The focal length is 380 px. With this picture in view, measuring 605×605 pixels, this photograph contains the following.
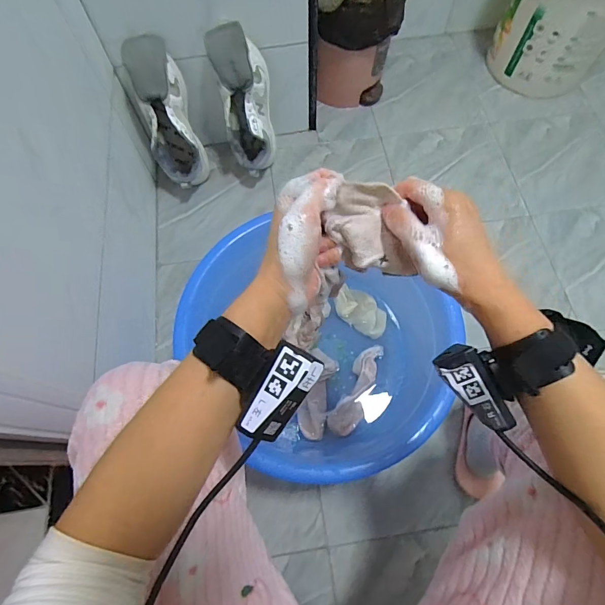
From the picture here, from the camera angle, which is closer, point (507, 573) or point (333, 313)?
point (507, 573)

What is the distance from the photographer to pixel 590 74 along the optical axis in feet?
3.676

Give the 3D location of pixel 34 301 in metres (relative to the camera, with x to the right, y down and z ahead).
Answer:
(-0.308, -0.001, 0.441)

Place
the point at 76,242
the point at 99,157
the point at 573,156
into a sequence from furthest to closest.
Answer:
1. the point at 573,156
2. the point at 99,157
3. the point at 76,242

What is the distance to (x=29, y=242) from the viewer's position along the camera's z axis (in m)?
0.442

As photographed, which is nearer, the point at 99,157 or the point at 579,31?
the point at 99,157

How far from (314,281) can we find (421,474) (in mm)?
551

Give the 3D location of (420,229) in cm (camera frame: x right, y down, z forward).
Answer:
(9.0, -5.6, 29.2)

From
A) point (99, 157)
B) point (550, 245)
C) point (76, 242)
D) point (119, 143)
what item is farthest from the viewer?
point (550, 245)

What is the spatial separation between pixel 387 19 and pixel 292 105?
0.285 metres

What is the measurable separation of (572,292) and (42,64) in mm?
1061

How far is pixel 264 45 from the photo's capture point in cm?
89.3

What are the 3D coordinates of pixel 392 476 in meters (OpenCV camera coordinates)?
(0.165, 0.318, 0.701)

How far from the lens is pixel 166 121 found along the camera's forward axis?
0.825 meters

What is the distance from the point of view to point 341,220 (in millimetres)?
311

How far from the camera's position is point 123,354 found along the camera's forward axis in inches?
26.32

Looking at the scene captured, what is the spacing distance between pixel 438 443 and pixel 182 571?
557 millimetres

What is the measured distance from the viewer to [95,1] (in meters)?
0.708

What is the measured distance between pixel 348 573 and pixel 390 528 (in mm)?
102

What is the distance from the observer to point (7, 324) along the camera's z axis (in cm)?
39.7

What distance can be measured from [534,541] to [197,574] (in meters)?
0.280

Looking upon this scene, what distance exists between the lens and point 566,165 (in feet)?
3.297
